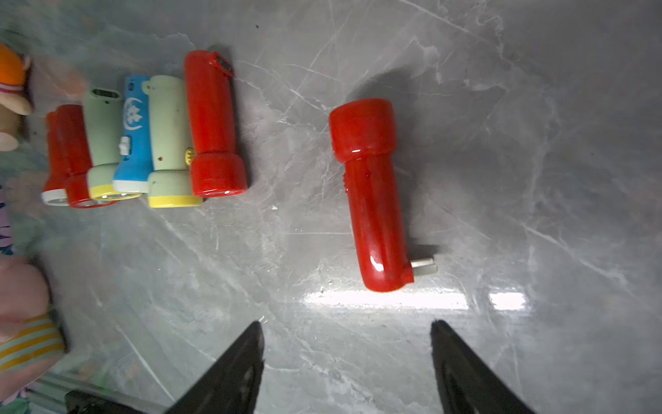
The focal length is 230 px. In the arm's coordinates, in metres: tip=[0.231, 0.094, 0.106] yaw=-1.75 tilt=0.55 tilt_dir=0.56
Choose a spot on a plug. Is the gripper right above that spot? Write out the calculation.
Plug: at (424, 267)
Going straight down, the gripper lands at: (380, 277)
Error right in the picture: about 0.025 m
Error up in the picture: about 0.000 m
Picture right, in the arm's axes = (cos(yaw), sin(yaw)) = (cos(-1.75), sin(-1.75)) = (-0.178, -0.984)
Picture up, in the arm's axes = (-sin(yaw), cos(yaw)) = (0.984, -0.178)
Move = error right * picture right + error up * picture up = 0.025 * (-0.178, -0.984) + 0.000 * (0.984, -0.178) = (-0.004, -0.025) m
New position = tip + move = (0.231, 0.094) + (-0.004, -0.025) = (0.227, 0.069) m
Distance to move = sqrt((-0.004)^2 + (-0.025)^2) = 0.025 m
Lined up (within 0.02 m)? 0.025 >= 0.02, so no
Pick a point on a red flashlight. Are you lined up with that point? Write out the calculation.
Red flashlight: at (372, 200)
Going straight down, the gripper lands at: (380, 277)
Error right in the picture: about -0.007 m
Error up in the picture: about 0.048 m
Picture right, in the arm's axes = (cos(yaw), sin(yaw)) = (cos(-1.75), sin(-1.75)) = (-0.178, -0.984)
Picture up, in the arm's axes = (-sin(yaw), cos(yaw)) = (0.984, -0.178)
Move = error right * picture right + error up * picture up = -0.007 * (-0.178, -0.984) + 0.048 * (0.984, -0.178) = (0.048, -0.002) m
New position = tip + move = (0.231, 0.094) + (0.048, -0.002) = (0.279, 0.092) m
Distance to move = sqrt(0.048^2 + (-0.002)^2) = 0.048 m
Lined up (within 0.02 m)? 0.048 >= 0.02, so no
